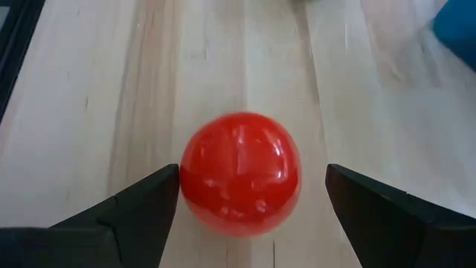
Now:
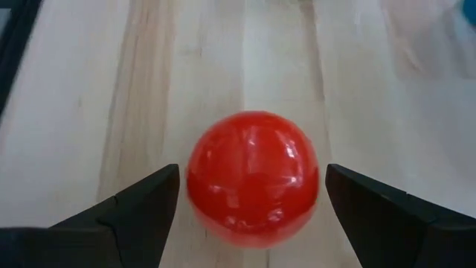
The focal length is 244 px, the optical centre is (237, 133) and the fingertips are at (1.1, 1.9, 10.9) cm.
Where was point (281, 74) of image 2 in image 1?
[280, 79]
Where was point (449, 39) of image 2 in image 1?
[423, 54]
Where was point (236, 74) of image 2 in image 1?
[239, 78]
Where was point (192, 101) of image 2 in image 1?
[198, 102]
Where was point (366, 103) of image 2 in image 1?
[356, 107]
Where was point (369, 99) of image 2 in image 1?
[358, 103]
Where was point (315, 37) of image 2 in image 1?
[309, 47]
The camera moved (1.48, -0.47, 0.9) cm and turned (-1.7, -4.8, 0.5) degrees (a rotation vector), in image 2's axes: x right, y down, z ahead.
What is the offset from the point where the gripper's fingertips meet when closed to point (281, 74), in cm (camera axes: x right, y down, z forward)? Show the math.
In image 1: (280, 79)
Lens distortion: small
Corrected for the turn = (280, 79) rotated by (1.7, 4.8, -0.5) degrees = (301, 70)
Disparity in x = 301 - 281 = 20 px
Pixels from centre = 301 - 237 = 64 px
Depth = (focal length * move right - pixels from centre * move ahead) / disparity = (244 * 1.48 - 64 * 0.9) / 20 = (361.12 - 57.6) / 20 = 303.52 / 20 = 15.2 cm
Right of the camera = (x - centre x) * depth / focal length = (281 - 237) * 15.2 / 244 = 2.7 cm
Down from the camera = (y - centre y) * depth / focal length = (74 - 133) * 15.2 / 244 = -3.7 cm
Offset = (right, down, depth) - fingertips = (2.7, -3.7, 15.2) - (1.1, 1.9, 10.9) = (1.6, -5.6, 4.3) cm
If I closed now, would that point be between the fingertips? no
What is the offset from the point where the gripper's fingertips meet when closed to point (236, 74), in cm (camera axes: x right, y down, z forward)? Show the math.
In image 1: (239, 78)
Lens distortion: small
Corrected for the turn = (239, 78) rotated by (1.7, 4.8, -0.5) degrees = (259, 70)
Disparity in x = 259 - 236 = 23 px
Pixels from centre = 259 - 237 = 22 px
Depth = (focal length * move right - pixels from centre * move ahead) / disparity = (244 * 1.48 - 22 * 0.9) / 23 = (361.12 - 19.8) / 23 = 341.32 / 23 = 14.8 cm
Right of the camera = (x - centre x) * depth / focal length = (236 - 237) * 14.8 / 244 = -0.1 cm
Down from the camera = (y - centre y) * depth / focal length = (74 - 133) * 14.8 / 244 = -3.6 cm
Offset = (right, down, depth) - fingertips = (-0.1, -3.6, 14.8) - (1.1, 1.9, 10.9) = (-1.2, -5.5, 3.9) cm
If I closed now, would that point be between the fingertips? no
